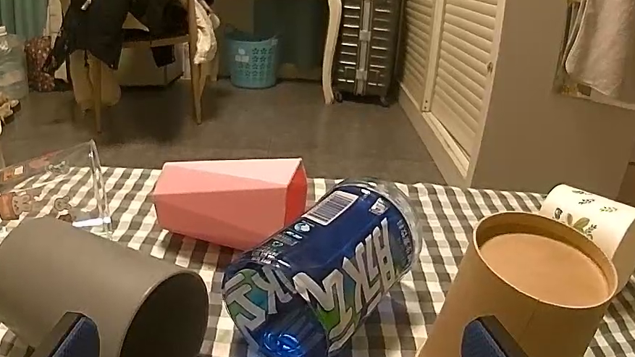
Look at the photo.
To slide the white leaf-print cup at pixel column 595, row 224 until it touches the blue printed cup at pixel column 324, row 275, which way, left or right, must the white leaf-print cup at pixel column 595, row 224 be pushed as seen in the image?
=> left
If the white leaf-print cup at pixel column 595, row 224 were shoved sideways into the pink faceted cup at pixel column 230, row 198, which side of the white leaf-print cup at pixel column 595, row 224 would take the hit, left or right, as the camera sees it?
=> left
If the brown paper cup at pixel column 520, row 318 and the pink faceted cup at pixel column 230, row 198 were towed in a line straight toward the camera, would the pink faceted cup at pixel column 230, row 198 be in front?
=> no
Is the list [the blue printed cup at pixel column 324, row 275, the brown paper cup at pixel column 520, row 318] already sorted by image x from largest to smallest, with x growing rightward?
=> no
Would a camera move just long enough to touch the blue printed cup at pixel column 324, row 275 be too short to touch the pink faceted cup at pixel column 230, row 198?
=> yes
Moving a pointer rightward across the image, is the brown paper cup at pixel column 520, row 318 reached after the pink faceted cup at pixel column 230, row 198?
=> yes
